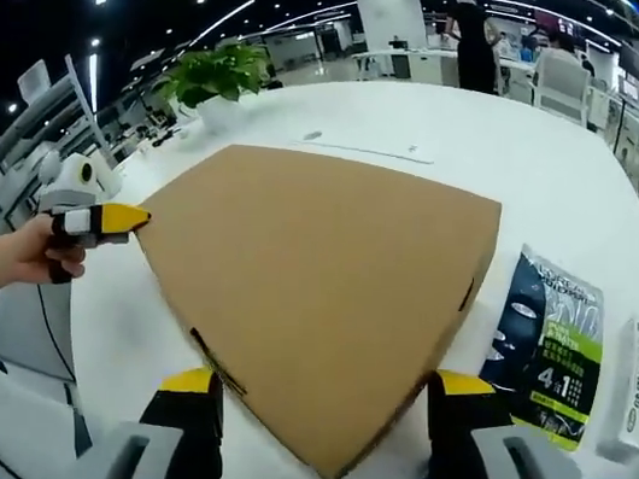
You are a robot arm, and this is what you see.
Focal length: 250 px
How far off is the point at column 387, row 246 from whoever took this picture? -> about 10.0 centimeters
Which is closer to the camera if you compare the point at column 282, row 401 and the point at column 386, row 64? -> the point at column 282, row 401
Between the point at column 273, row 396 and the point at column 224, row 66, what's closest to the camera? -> the point at column 273, row 396
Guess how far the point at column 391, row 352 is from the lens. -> about 7.0 centimeters
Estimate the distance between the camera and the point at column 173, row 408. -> about 6.5 centimeters
